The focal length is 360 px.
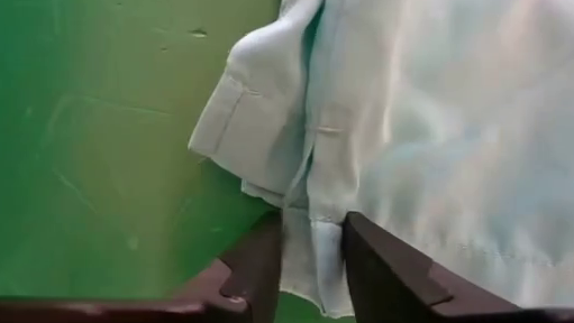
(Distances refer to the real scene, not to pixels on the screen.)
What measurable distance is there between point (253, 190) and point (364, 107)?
0.142 feet

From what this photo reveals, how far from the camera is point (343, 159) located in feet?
0.37

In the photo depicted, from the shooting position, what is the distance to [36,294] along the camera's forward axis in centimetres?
9.8

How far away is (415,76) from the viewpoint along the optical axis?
0.12 meters

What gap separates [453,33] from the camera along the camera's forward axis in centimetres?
12.7

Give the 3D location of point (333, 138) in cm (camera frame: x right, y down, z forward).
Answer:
(1.4, -0.7, 11.3)

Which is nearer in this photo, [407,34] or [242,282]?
[242,282]

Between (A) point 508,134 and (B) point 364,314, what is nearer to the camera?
(B) point 364,314

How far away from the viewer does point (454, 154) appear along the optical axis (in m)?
0.12

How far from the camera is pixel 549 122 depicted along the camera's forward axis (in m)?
0.13

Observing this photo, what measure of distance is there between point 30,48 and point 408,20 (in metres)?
0.12

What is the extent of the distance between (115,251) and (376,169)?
0.277ft

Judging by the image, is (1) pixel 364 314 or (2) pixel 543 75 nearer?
(1) pixel 364 314

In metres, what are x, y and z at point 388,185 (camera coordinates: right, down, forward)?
(0.032, 0.008, 0.119)

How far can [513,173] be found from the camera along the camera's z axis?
13.1cm

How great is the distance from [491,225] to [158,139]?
0.372ft

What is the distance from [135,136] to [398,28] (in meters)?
0.09

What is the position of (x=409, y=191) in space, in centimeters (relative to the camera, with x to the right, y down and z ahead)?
(3.9, 1.0, 11.9)

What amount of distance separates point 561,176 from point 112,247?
0.15 m

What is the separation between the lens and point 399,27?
0.392 feet

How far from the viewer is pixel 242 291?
0.06 metres
